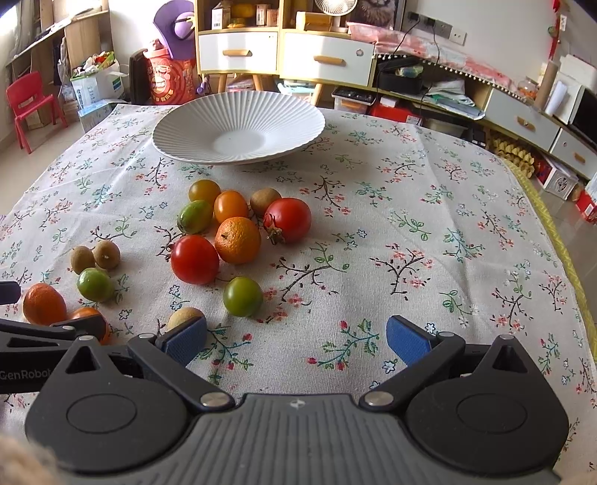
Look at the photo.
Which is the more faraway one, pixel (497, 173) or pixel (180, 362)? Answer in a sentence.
The farther one is pixel (497, 173).

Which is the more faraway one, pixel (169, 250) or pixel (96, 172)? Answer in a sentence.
The farther one is pixel (96, 172).

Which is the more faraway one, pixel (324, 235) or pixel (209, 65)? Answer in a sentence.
The farther one is pixel (209, 65).

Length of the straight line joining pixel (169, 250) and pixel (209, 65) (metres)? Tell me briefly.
Looks like 1.16 metres.

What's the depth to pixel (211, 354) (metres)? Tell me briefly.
About 0.17 metres.

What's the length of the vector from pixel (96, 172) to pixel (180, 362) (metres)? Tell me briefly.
0.34 metres or so.

